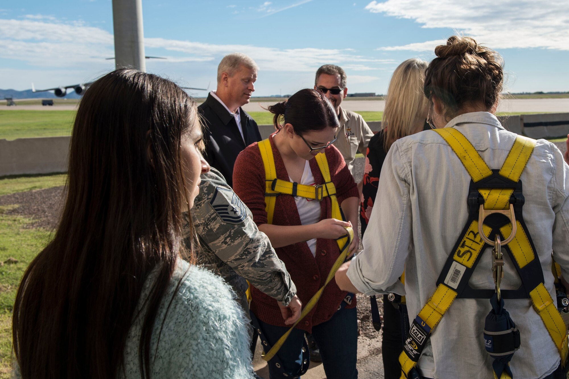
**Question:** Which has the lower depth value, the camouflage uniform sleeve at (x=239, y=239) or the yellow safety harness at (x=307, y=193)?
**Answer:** The camouflage uniform sleeve is the nearer one.

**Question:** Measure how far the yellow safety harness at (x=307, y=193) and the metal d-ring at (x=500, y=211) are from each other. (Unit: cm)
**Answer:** About 86.7 centimeters apart.

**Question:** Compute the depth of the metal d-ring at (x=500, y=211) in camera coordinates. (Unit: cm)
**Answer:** Looks like 144.0 centimeters.

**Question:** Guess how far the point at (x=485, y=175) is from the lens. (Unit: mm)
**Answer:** It's 1462 millimeters away.

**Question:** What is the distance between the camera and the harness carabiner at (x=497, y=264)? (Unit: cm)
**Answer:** Roughly 142.3 centimeters.

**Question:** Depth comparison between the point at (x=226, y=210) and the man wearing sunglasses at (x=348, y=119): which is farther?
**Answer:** It would be the man wearing sunglasses at (x=348, y=119).

